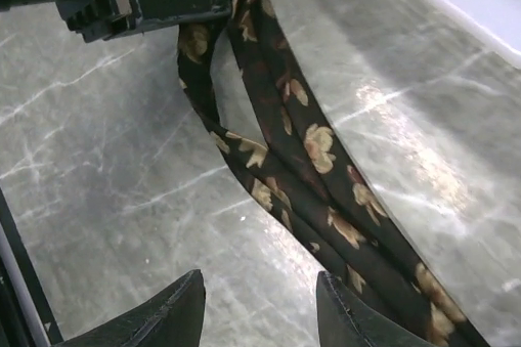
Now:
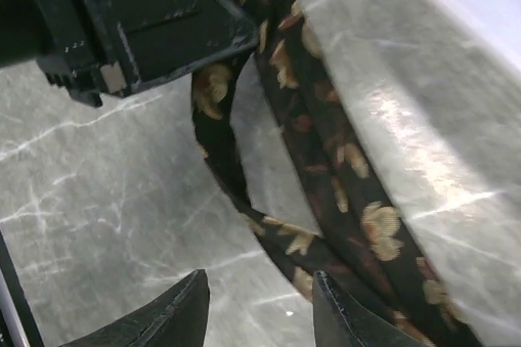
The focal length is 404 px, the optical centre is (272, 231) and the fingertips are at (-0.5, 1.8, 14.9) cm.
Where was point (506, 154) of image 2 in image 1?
[410, 58]
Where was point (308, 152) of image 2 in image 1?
[262, 88]
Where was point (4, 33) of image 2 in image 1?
out of view
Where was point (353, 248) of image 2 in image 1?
[297, 164]
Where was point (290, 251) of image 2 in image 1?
[249, 164]
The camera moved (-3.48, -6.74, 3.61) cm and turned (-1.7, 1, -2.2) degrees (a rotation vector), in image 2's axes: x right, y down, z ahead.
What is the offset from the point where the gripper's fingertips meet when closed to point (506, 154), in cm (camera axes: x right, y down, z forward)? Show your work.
In image 1: (410, 58)
Lens distortion: small
Corrected for the turn = (410, 58) rotated by (1.7, -1, 2.2) degrees = (411, 50)
Shift in y = 50 - 154 = -104 px
Pixels from centre = 50 - 231 = -181 px
Depth = (focal length * move down - pixels from centre * move ahead) / shift = (404 * (-6.74) - (-181) * 3.61) / (-104) = (-2722.96 - (-653.41)) / (-104) = -2069.55 / (-104) = 19.9 cm
Right of the camera = (x - centre x) * depth / focal length = (506 - 272) * 19.9 / 404 = 11.5 cm
Down from the camera = (y - centre y) * depth / focal length = (154 - 231) * 19.9 / 404 = -3.8 cm
Offset = (right, down, depth) - fingertips = (11.5, -3.8, 19.9) - (-0.5, 1.8, 14.9) = (12.0, -5.6, 5.0) cm
Between the fingers? no
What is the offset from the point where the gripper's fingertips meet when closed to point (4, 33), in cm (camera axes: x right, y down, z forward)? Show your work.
In image 1: out of view, so can't triangulate
Depth by eye ≈ 13.9 cm
Right of the camera ≈ -9.4 cm
Down from the camera ≈ -6.9 cm
Offset = (right, down, depth) - fingertips = (-9.4, -6.9, 13.9) - (-0.5, 1.8, 14.9) = (-8.9, -8.7, -1.0) cm
Between the fingers? no
